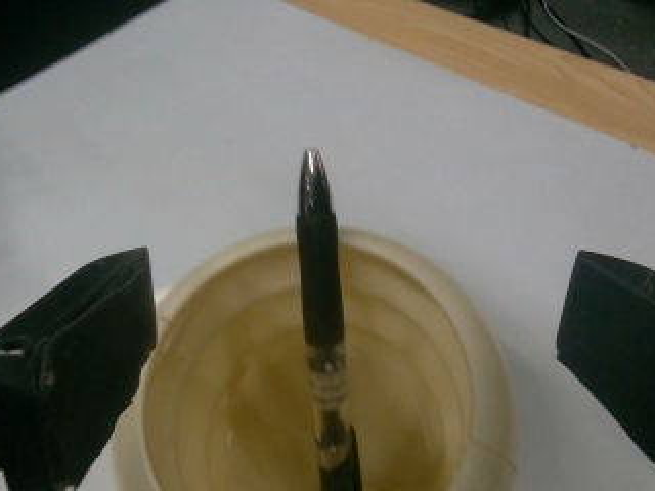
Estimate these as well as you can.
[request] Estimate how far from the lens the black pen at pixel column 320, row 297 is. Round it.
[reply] Approximately 12cm.
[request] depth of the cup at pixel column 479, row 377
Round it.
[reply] Approximately 10cm.
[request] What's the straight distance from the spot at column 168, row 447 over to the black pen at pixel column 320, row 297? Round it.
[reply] Approximately 5cm.
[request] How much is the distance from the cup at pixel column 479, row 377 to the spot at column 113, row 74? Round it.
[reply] Approximately 37cm.
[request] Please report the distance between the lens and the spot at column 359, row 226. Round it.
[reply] Approximately 25cm.
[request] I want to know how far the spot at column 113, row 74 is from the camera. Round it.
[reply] Approximately 36cm.
